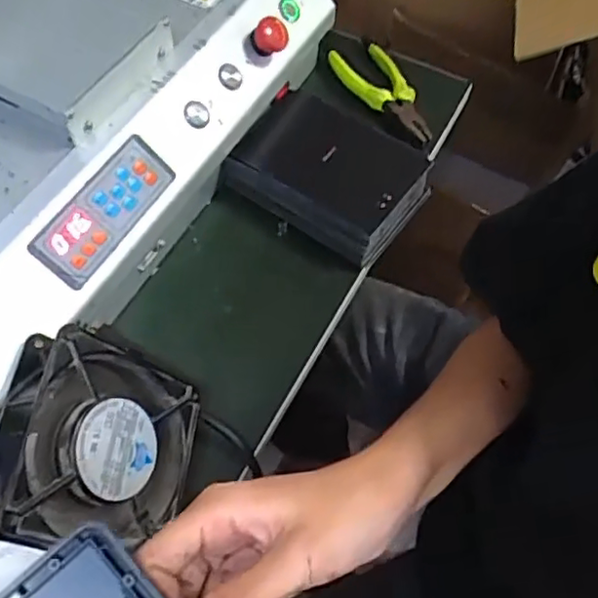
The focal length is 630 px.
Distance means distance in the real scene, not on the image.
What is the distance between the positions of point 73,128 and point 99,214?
0.06 metres

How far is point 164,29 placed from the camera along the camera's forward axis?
46.4 cm

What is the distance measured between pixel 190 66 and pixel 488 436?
0.35 m

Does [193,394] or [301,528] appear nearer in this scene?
[301,528]

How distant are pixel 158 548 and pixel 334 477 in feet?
0.27

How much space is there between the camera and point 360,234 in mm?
514

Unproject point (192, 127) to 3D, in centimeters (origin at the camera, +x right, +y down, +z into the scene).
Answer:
(-8.2, -13.3, 48.3)

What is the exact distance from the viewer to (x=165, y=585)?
0.858 ft

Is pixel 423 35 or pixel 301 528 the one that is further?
pixel 423 35

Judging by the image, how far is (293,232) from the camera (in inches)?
21.57

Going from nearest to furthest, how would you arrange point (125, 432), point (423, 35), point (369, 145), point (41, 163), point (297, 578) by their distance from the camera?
point (297, 578)
point (125, 432)
point (41, 163)
point (369, 145)
point (423, 35)

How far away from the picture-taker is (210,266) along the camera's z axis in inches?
21.18

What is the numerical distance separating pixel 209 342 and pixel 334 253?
0.423 feet

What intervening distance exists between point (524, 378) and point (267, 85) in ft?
1.00

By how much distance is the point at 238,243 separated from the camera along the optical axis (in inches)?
21.60

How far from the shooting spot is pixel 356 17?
0.97 meters

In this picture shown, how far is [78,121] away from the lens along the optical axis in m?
0.43

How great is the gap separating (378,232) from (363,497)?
0.907ft

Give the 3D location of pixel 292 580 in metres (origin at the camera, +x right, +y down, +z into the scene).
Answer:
(-0.003, 0.113, 0.256)

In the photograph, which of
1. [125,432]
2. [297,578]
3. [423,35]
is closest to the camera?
[297,578]

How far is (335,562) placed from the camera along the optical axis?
0.872 ft

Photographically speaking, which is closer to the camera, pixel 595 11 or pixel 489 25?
pixel 595 11

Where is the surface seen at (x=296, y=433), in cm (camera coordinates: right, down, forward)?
(-0.3, 15.1, 71.0)
